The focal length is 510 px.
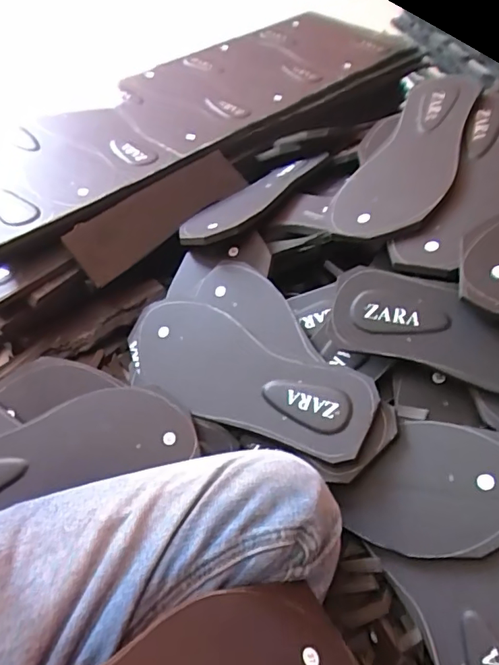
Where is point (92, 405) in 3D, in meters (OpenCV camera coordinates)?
(-0.145, 0.067, 0.466)

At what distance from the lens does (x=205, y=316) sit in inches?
19.41

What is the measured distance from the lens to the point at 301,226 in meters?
0.54

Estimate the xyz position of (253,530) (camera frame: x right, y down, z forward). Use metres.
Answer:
(0.002, 0.126, 0.323)

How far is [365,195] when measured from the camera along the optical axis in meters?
0.49

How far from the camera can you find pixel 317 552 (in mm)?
336

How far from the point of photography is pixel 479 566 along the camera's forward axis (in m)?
0.36

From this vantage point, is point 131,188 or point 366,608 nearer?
point 366,608

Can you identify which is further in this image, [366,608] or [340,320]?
[340,320]

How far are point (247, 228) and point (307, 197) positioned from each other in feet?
0.35

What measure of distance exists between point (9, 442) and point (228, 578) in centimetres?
25.7

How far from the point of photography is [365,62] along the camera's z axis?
0.79 meters

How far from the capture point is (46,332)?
22.51 inches

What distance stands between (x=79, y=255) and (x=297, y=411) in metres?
0.30

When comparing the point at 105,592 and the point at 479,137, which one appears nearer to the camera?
the point at 105,592

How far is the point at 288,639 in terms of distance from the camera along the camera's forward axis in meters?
0.30

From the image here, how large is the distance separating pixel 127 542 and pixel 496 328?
12.16 inches

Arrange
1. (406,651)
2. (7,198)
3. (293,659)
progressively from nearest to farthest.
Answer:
1. (293,659)
2. (406,651)
3. (7,198)

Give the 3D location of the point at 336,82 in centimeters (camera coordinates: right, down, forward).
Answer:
(13.0, -37.4, 75.6)

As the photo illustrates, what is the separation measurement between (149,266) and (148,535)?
13.19 inches

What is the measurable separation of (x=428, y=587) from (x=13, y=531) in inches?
11.53

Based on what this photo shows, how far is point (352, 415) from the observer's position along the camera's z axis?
406 millimetres

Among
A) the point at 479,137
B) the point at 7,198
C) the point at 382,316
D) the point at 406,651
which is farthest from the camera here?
the point at 7,198
